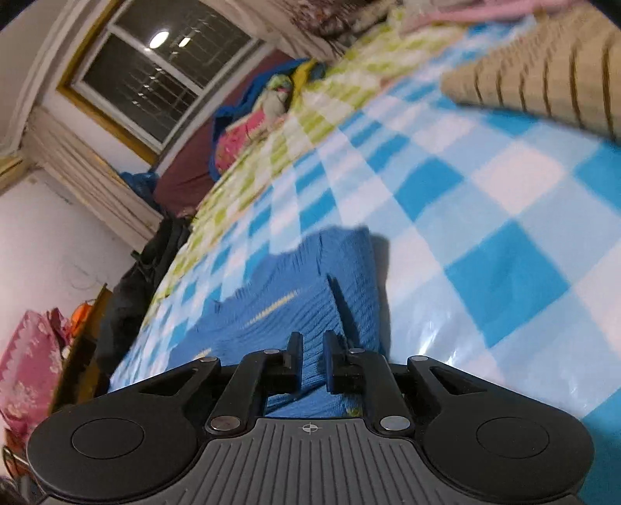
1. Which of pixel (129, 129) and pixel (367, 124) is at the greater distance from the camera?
Pixel (129, 129).
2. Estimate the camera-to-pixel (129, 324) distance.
834mm.
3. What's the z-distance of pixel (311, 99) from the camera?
863mm.
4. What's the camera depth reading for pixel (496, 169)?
168mm.
